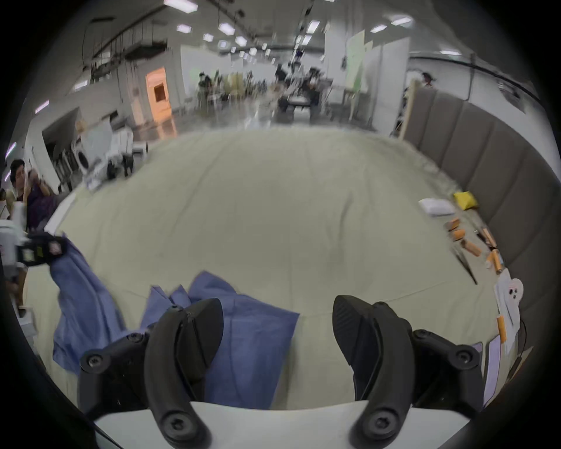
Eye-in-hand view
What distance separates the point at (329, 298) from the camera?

18.5 cm

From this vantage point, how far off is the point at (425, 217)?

27.2 cm

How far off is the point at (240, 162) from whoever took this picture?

41.8 cm

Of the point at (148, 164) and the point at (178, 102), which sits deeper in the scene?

the point at (178, 102)

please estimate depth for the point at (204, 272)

20.6 cm

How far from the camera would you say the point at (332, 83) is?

254.8 cm

